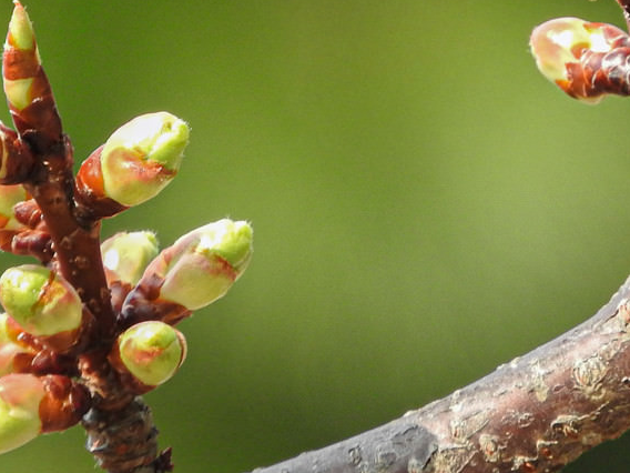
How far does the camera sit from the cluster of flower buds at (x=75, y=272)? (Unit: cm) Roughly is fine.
approx. 10 cm
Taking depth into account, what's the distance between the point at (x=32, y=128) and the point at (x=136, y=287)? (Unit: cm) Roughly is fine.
approx. 1 cm
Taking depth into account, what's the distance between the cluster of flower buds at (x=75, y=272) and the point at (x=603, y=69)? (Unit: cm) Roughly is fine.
approx. 3 cm
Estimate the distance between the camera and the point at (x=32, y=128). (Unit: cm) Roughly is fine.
approx. 9 cm
